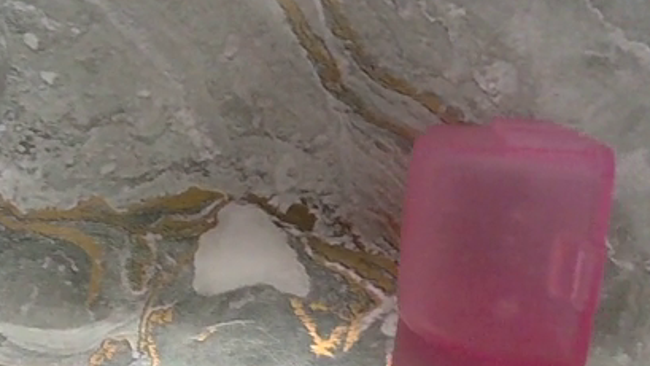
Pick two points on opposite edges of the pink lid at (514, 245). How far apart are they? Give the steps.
Physical size ≈ 2.6 cm
Endpoints: (402, 232), (604, 257)
Apparent size = √((604 - 402)² + (257 - 232)²) = 204 px
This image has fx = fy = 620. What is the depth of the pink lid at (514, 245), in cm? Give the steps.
Depth = focal length × physical size / apparent size = 620 × 2.6 / 204 = 7.9 cm
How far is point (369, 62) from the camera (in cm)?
10.6
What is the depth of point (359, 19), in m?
0.105
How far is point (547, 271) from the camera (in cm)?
7.4
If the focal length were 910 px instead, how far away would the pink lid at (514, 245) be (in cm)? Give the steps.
Depth = focal length × physical size / apparent size = 910 × 2.6 / 204 = 11.6 cm
